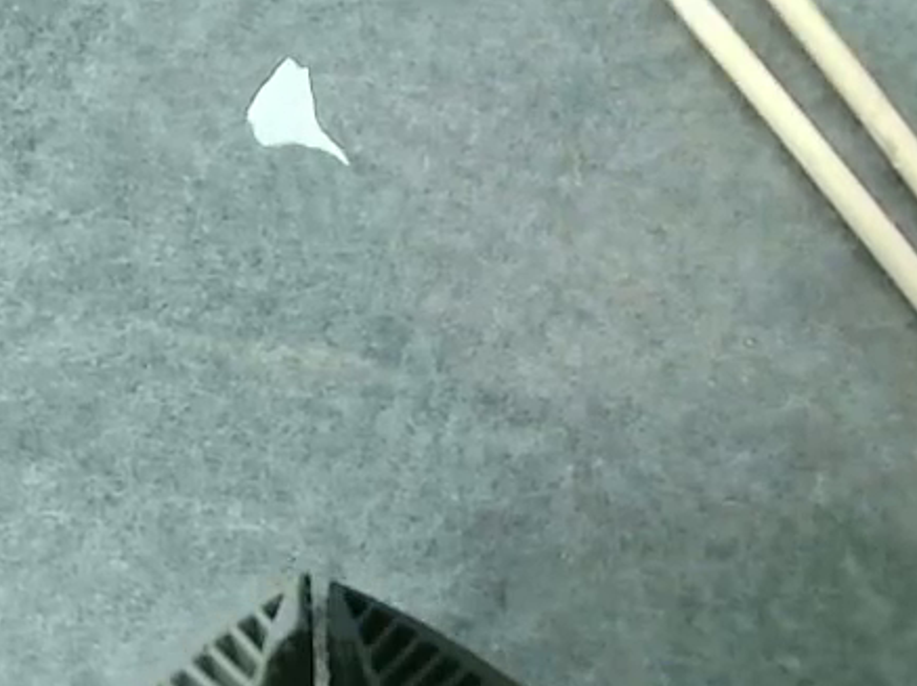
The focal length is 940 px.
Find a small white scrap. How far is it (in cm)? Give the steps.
Pixel: (284, 116)
Endpoints: (257, 138), (315, 112)
Size in pixels = √((315 - 257)² + (138 - 112)²) = 64 px
Actual size ≈ 1.3 cm
Depth = focal length × actual size / size in pixels = 940 × 1.3 / 64 = 19.1 cm
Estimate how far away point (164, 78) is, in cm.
20.2
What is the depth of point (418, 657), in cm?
11.4
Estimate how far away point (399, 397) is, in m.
0.187
